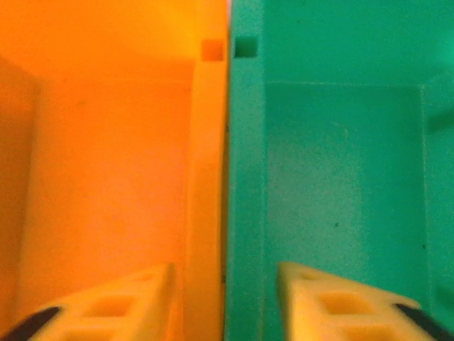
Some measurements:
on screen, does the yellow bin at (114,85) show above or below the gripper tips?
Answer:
In the picture, the yellow bin at (114,85) is above the gripper tips.
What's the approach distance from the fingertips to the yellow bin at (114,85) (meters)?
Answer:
The yellow bin at (114,85): 0.095 m.
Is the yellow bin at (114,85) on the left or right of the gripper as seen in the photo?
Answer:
It's left for the yellow bin at (114,85).
